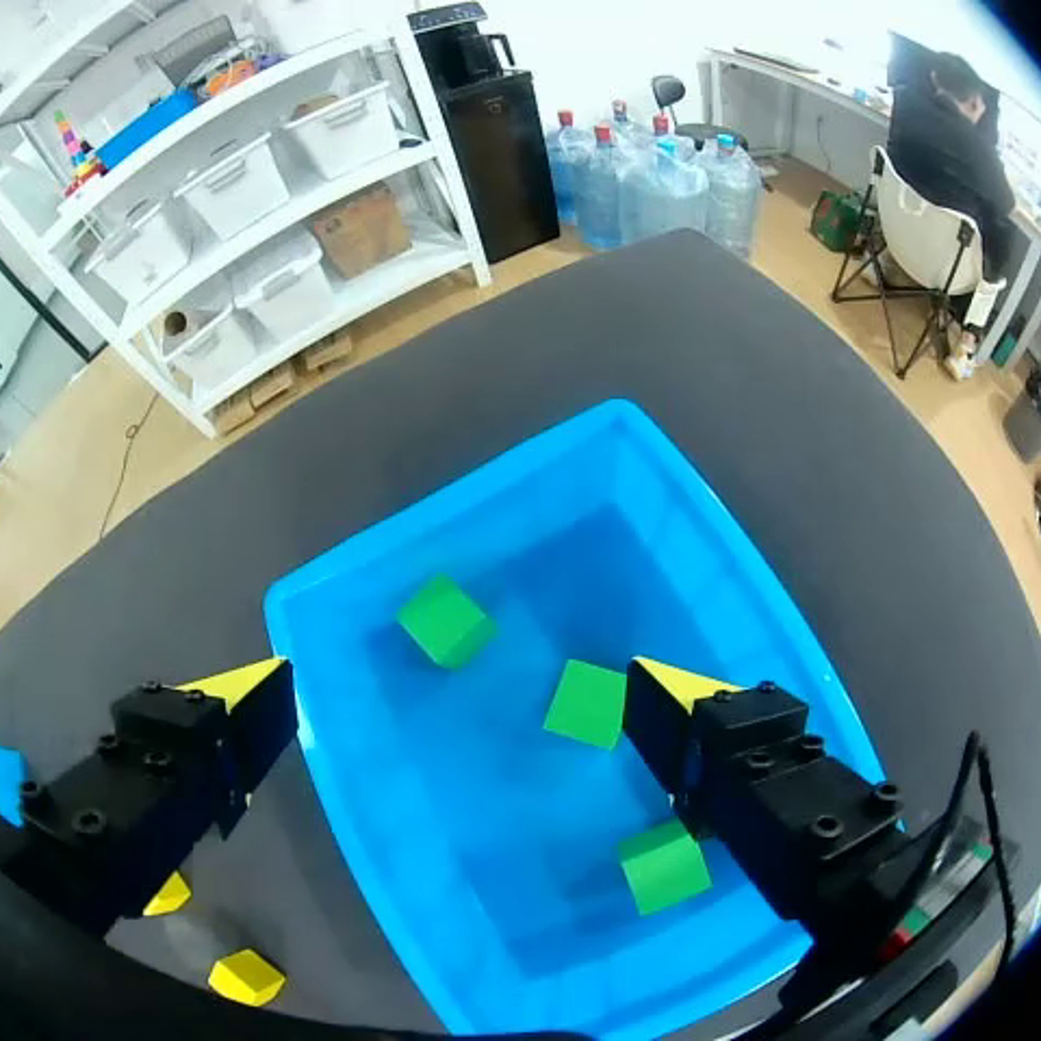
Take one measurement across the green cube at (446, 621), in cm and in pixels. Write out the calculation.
Real span ≈ 2.9 cm
Edges: (422, 646), (469, 599)
Span in pixels = sqrt((469 - 422)^2 + (646 - 599)^2) = 66 px
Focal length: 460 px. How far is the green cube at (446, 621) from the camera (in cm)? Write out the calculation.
Distance = focal length * real span / span in pixels = 460 * 2.9 / 66 = 20.2 cm
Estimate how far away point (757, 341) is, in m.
0.25
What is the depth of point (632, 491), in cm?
19.3
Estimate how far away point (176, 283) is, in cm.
94.7
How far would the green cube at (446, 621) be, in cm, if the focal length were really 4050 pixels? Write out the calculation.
Distance = focal length * real span / span in pixels = 4050 * 2.9 / 66 = 178.0 cm
